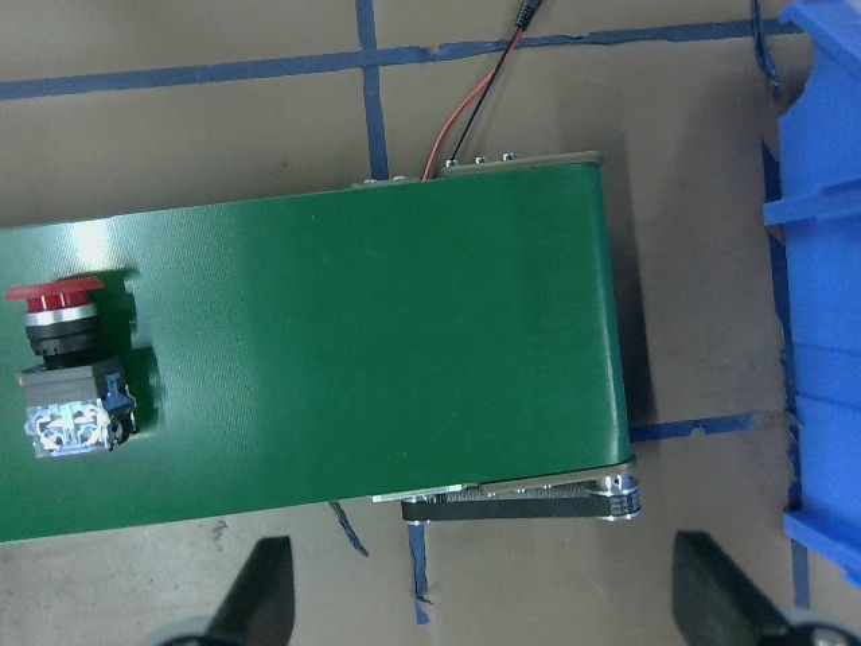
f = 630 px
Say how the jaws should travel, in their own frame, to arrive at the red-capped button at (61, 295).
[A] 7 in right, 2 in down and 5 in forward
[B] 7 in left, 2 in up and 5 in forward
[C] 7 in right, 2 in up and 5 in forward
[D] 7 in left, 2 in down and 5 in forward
B
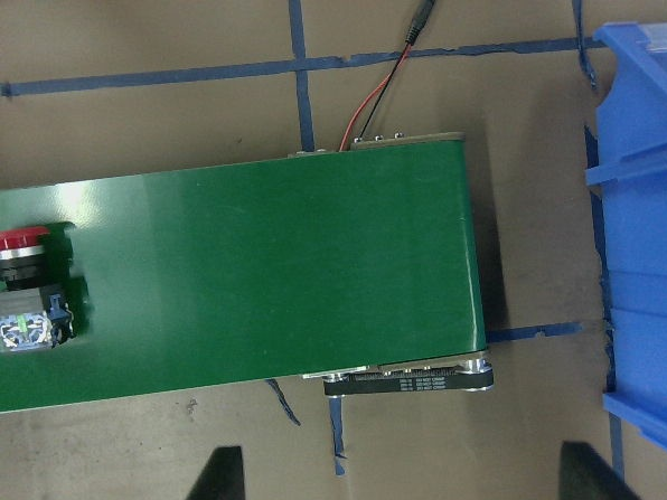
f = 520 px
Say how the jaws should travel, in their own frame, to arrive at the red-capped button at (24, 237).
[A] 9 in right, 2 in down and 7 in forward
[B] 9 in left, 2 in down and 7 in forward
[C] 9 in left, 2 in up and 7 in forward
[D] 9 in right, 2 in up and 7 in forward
C
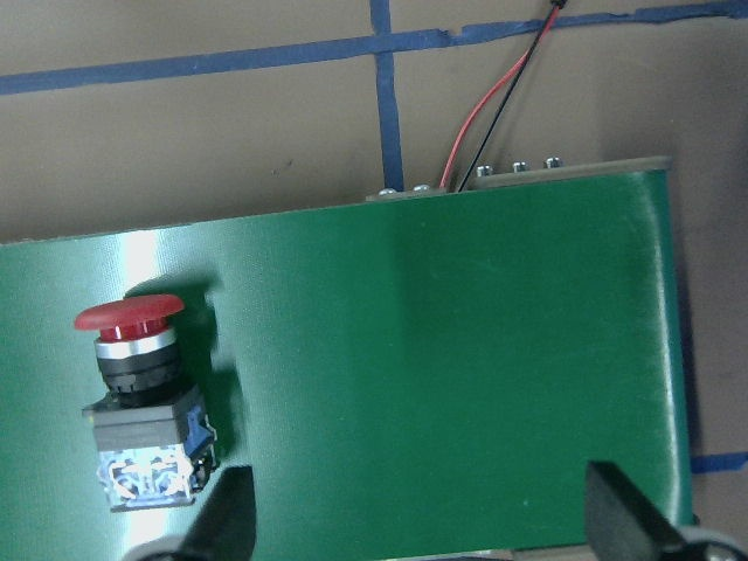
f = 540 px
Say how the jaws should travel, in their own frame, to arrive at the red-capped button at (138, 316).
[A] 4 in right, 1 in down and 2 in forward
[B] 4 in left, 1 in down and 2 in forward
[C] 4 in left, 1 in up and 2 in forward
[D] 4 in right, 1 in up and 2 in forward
C
